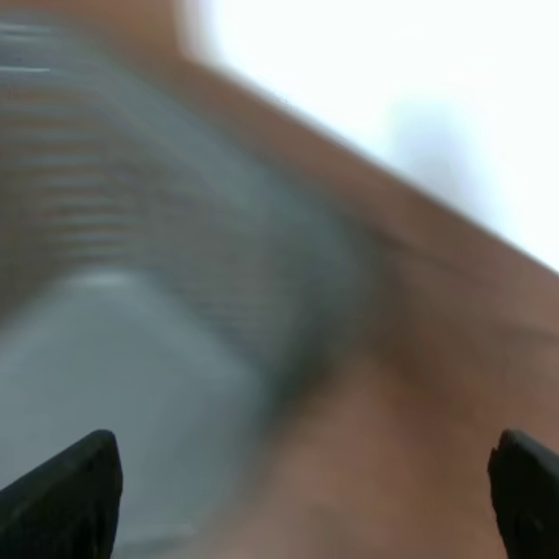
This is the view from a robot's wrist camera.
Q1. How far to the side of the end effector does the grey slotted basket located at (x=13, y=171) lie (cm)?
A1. Maybe 21.3 cm to the left.

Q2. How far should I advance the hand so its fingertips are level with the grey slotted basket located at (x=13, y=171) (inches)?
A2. About 11.6 in along the axis.

